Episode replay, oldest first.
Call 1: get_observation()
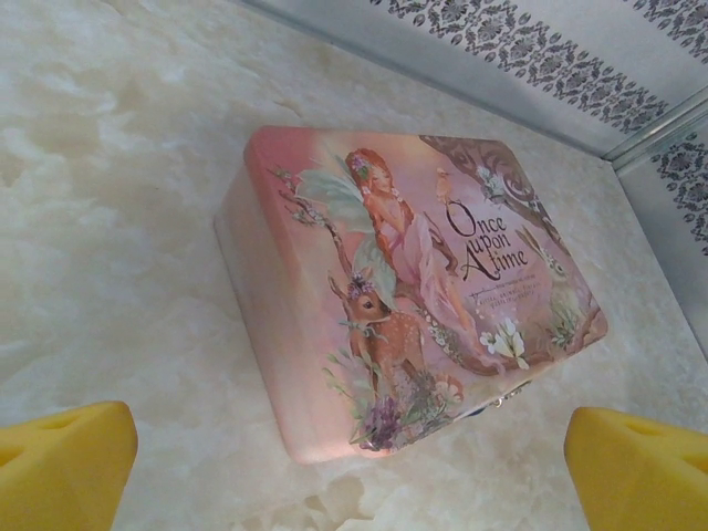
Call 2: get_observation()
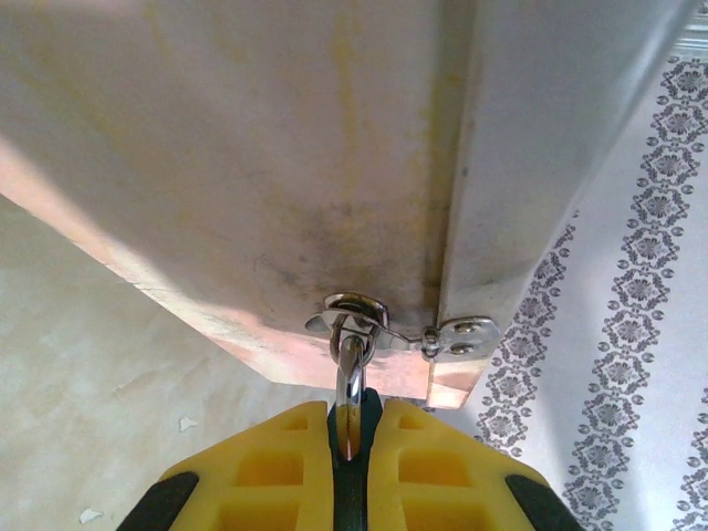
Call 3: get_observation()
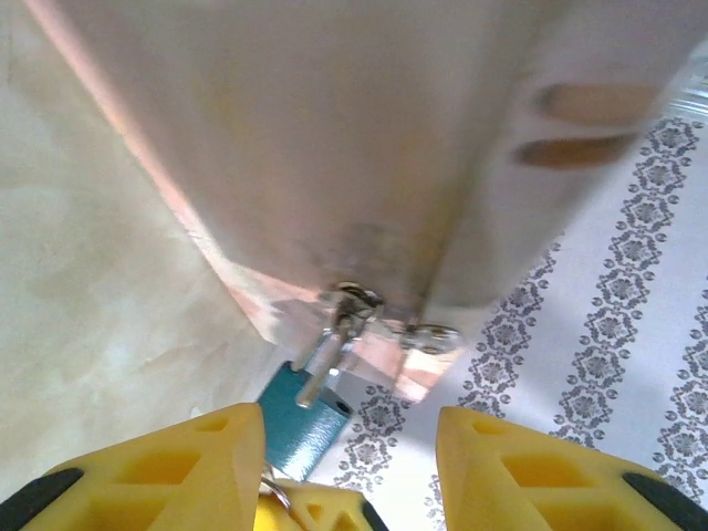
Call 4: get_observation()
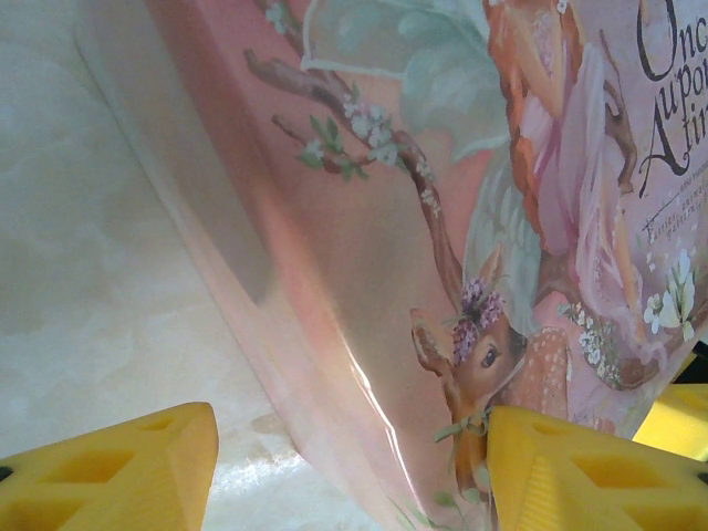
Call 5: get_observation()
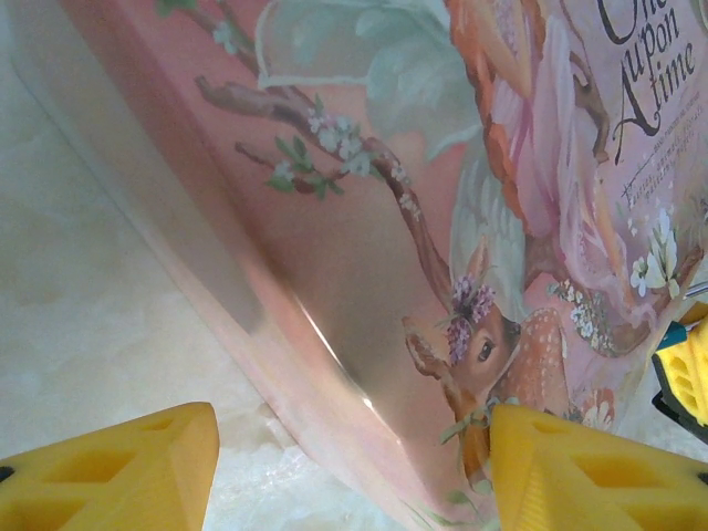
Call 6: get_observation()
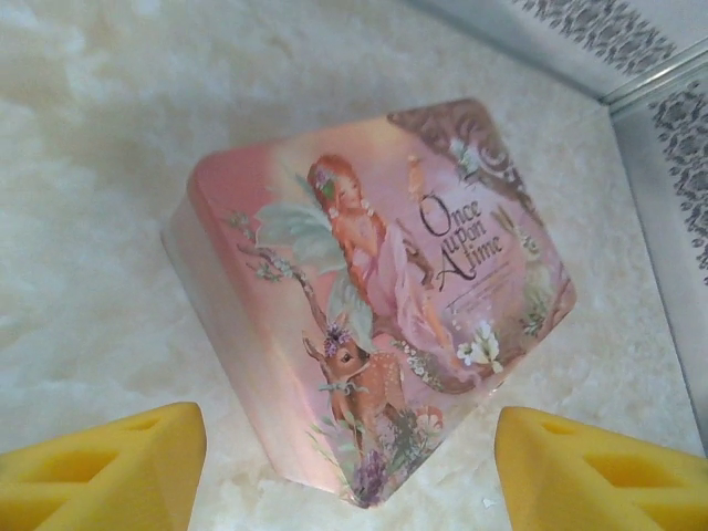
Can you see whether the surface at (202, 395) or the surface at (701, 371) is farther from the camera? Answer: the surface at (701, 371)
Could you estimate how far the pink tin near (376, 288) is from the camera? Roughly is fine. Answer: 23 cm
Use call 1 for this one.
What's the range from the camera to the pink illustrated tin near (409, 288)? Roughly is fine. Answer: 24 cm
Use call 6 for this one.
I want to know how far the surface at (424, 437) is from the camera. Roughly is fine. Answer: 22 cm
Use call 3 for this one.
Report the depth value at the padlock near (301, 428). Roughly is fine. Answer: 12 cm
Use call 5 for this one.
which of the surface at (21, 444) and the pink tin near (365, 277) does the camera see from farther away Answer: the surface at (21, 444)
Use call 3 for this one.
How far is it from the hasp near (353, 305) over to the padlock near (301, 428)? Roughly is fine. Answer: 4 cm
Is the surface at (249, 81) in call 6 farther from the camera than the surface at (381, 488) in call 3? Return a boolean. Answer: false
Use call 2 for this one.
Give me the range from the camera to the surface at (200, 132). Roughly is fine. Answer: 5 cm
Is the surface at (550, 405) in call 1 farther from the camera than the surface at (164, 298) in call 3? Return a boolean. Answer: true
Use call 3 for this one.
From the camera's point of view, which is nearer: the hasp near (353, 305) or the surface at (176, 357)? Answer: the hasp near (353, 305)
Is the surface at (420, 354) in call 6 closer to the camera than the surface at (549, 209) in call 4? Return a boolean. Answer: false
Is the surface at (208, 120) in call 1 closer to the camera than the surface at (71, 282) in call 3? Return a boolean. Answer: false
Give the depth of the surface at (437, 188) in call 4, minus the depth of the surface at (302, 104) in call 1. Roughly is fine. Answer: -31 cm
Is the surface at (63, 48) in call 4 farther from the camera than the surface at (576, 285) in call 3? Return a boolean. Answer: false
